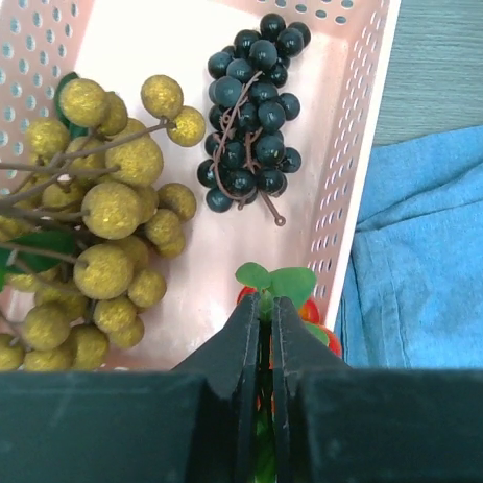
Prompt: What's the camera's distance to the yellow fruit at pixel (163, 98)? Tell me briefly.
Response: Close to 20.1 cm.

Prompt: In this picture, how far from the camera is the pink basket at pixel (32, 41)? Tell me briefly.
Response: 23.6 cm.

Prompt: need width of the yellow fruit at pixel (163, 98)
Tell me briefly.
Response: Close to 2.0 cm.

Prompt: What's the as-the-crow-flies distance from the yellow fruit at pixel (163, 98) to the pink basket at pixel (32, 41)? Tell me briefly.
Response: Somewhere around 10.4 cm.

